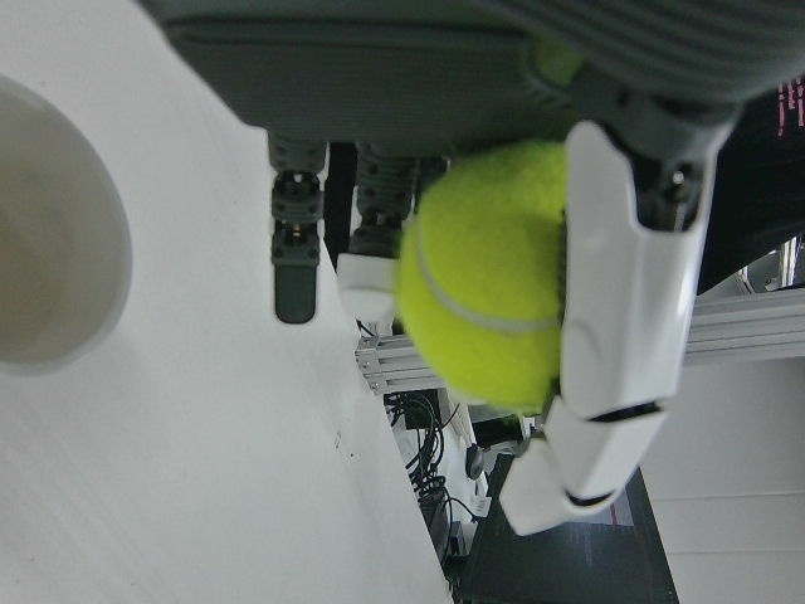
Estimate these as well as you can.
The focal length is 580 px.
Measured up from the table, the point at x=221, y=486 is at 0.0cm.
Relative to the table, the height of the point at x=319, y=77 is 22.0cm.
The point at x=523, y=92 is 24.8cm above the table.
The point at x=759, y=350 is 40.9cm above the table.
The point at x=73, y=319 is 7.3cm above the table.
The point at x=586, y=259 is 25.3cm above the table.
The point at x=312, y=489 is 0.0cm above the table.
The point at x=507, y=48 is 24.7cm above the table.
